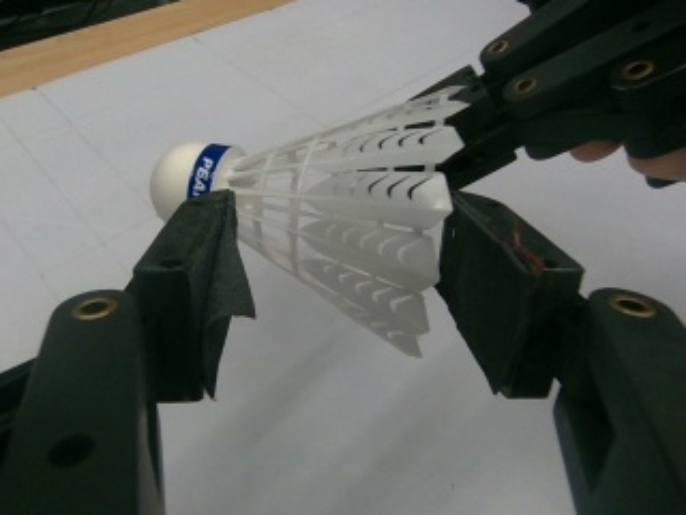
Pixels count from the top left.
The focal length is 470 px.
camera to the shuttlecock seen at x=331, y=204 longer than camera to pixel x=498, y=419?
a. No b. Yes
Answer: a
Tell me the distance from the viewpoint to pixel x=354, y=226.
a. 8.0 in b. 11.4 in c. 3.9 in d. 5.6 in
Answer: c
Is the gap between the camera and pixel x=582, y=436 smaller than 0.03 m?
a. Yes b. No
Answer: b
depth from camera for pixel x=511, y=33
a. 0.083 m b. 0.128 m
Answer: b
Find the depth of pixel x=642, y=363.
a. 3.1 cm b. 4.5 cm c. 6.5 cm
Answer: c
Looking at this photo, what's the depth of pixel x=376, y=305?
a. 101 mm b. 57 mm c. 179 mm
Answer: a
